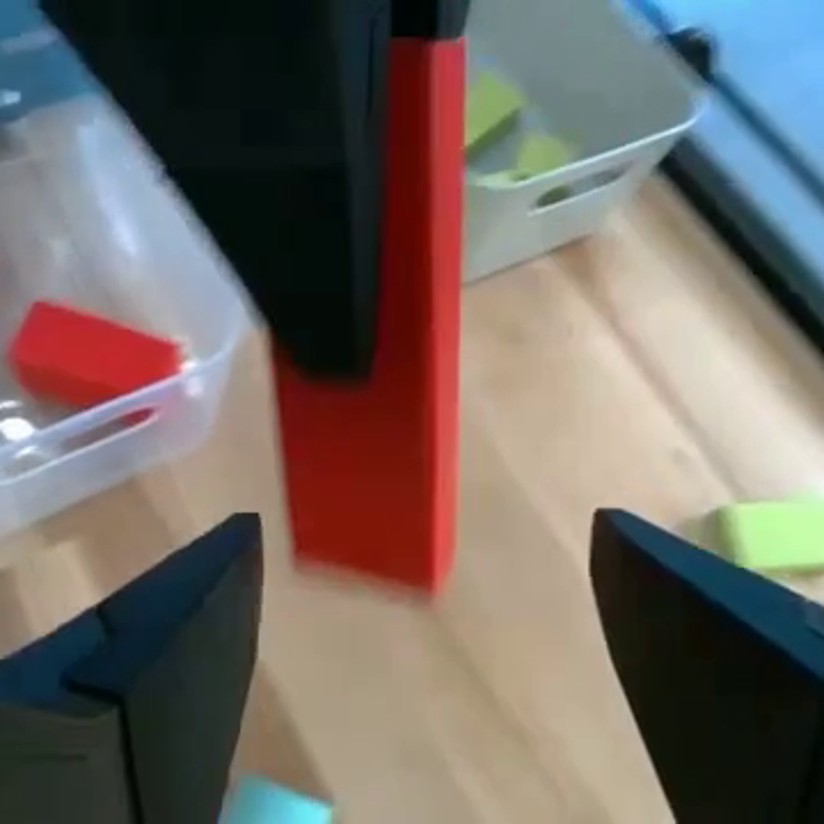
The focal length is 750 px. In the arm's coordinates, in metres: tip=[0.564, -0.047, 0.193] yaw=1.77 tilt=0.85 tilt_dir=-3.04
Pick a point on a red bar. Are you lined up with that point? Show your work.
Red bar: at (367, 431)
Spot straight below the gripper: (335, 702)
Offset right in the image ≈ -0.007 m, after correcting for the viewing angle (in raw pixels, the point is right of the landing spot)
Offset up in the image ≈ 0.029 m
Image right, in the arm's axes = (cos(yaw), sin(yaw)) = (cos(1.77), sin(1.77)) = (-0.198, 0.980)
Image up, in the arm's axes = (-sin(yaw), cos(yaw)) = (-0.980, -0.198)
Move = offset right × image right + offset up × image up = -0.007 × (-0.198, 0.980) + 0.029 × (-0.980, -0.198) = (-0.027, -0.013) m
New position = tip + move = (0.564, -0.047) + (-0.027, -0.013) = (0.537, -0.060) m
Length of the move = √((-0.027)² + (-0.013)²) = 0.030 m
Lined up (within 0.02 m)? 0.030 ≥ 0.02, so no
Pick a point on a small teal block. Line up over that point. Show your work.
Small teal block: at (262, 790)
Spot straight below the gripper: (335, 702)
Offset right in the image ≈ -0.026 m
Offset up in the image ≈ -0.031 m
Image right, in the arm's axes = (cos(yaw), sin(yaw)) = (cos(1.77), sin(1.77)) = (-0.198, 0.980)
Image up, in the arm's axes = (-sin(yaw), cos(yaw)) = (-0.980, -0.198)
Move = offset right × image right + offset up × image up = -0.026 × (-0.198, 0.980) + (-0.031) × (-0.980, -0.198) = (0.036, -0.019) m
New position = tip + move = (0.564, -0.047) + (0.036, -0.019) = (0.600, -0.066) m
Length of the move = √(0.036² + (-0.019)²) = 0.041 m
Lined up before moving (within 0.02 m)? 0.041 ≥ 0.02, so no
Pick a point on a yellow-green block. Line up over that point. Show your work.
Yellow-green block: at (786, 536)
Spot straight below the gripper: (335, 702)
Offset right in the image ≈ 0.194 m
Offset up in the image ≈ 0.069 m
Image right, in the arm's axes = (cos(yaw), sin(yaw)) = (cos(1.77), sin(1.77)) = (-0.198, 0.980)
Image up, in the arm's axes = (-sin(yaw), cos(yaw)) = (-0.980, -0.198)
Move = offset right × image right + offset up × image up = 0.194 × (-0.198, 0.980) + 0.069 × (-0.980, -0.198) = (-0.106, 0.176) m
New position = tip + move = (0.564, -0.047) + (-0.106, 0.176) = (0.458, 0.129) m
Length of the move = √((-0.106)² + 0.176²) = 0.205 m
Lined up before moving (within 0.02 m)? 0.205 ≥ 0.02, so no
